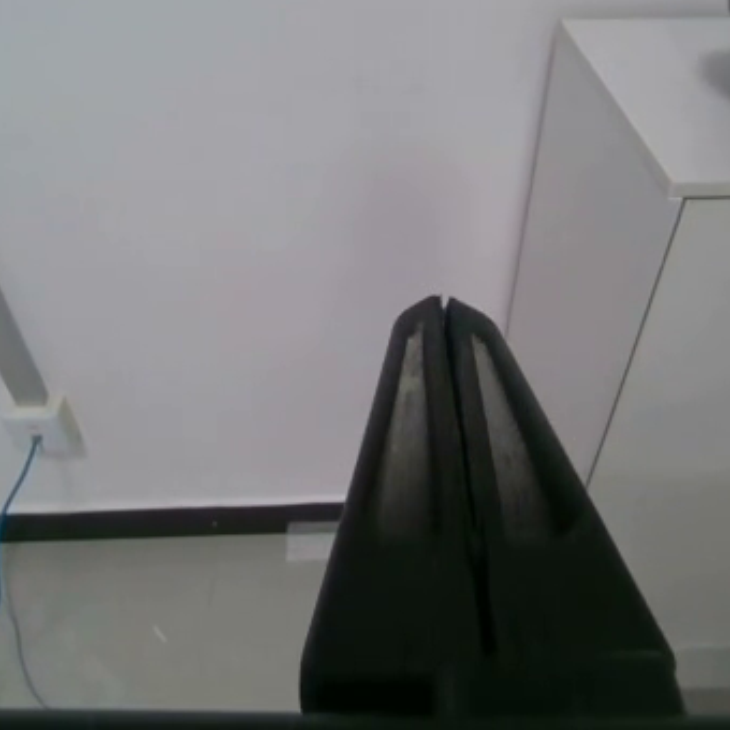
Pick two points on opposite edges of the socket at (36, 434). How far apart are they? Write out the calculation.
Physical size ≈ 8.1 cm
Endpoints: (14, 442), (74, 423)
Size in pixels = √((74 - 14)² + (442 - 423)²) = 63 px
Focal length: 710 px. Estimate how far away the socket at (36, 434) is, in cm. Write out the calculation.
Depth = focal length · physical size / size in pixels = 710 · 8.1 / 63 = 91.3 cm
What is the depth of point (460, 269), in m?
0.76
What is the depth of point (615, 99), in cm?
45.6
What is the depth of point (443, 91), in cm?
61.9
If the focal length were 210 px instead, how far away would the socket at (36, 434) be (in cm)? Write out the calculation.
Depth = focal length · physical size / size in pixels = 210 · 8.1 / 63 = 27.0 cm
